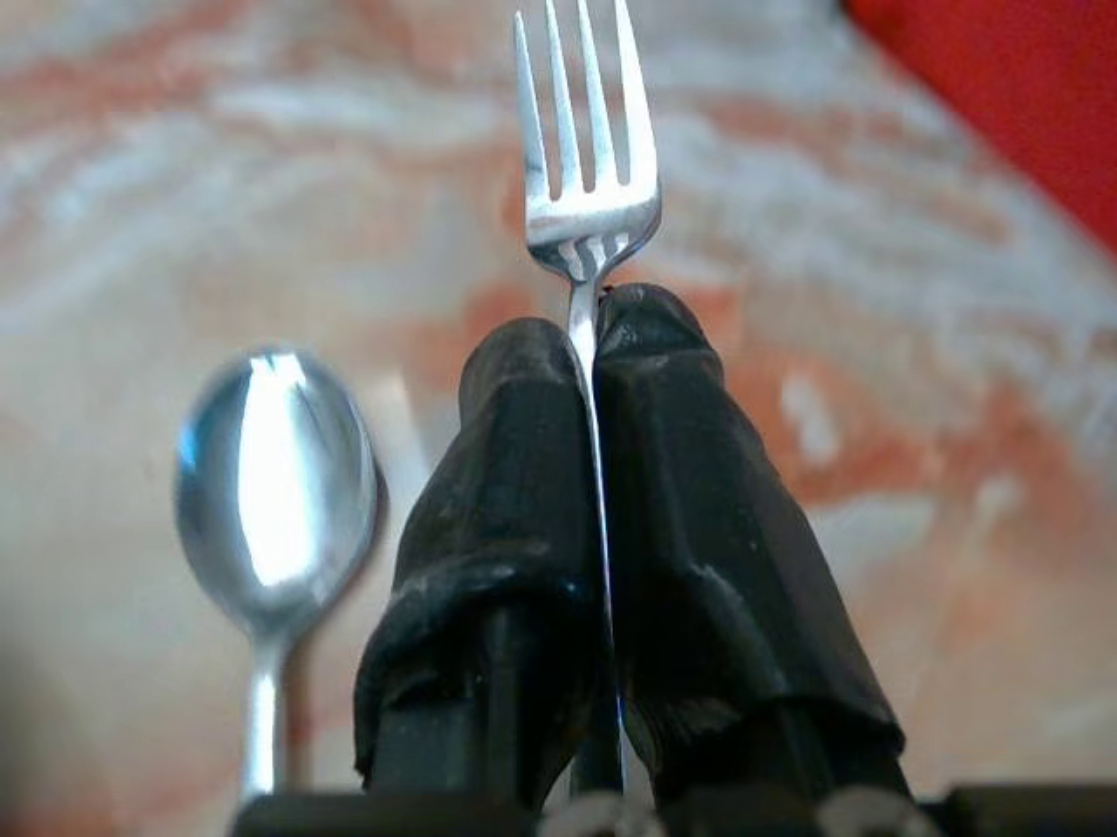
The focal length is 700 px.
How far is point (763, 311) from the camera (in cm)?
20.9
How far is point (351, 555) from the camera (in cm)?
14.2
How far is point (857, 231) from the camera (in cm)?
23.1
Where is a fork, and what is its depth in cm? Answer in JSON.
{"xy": [583, 231], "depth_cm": 11.3}
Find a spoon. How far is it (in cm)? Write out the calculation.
Position in the image: (276, 471)
Opposite edges: (202, 588), (367, 549)
Apparent size = √((367 − 202)² + (588 − 549)²) = 170 px
Real size ≈ 3.5 cm
Depth = focal length × real size / apparent size = 700 × 3.5 / 170 = 14.4 cm
